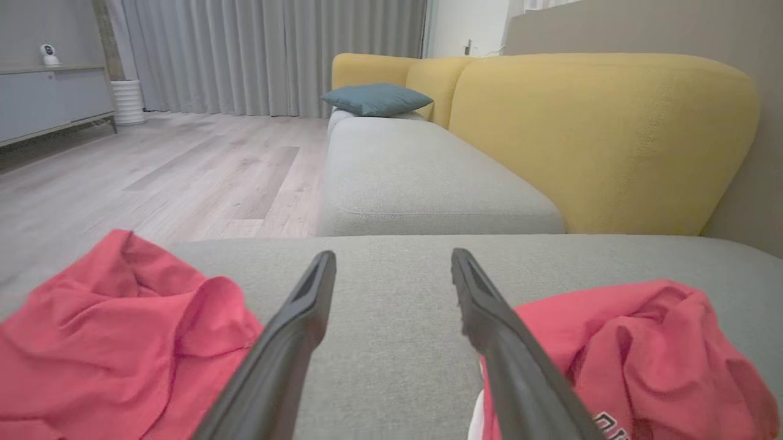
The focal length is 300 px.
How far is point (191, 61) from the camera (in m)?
3.020
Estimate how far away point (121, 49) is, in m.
2.671
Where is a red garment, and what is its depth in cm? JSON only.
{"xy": [129, 337], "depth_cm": 20.9}
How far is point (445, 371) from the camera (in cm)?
24.2
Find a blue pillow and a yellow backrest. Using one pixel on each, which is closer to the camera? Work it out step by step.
Blue pillow: at (382, 99), depth ≈ 158.4 cm
Yellow backrest: at (621, 129), depth ≈ 59.2 cm
Comparison: 59.2 < 158.4
Answer: yellow backrest
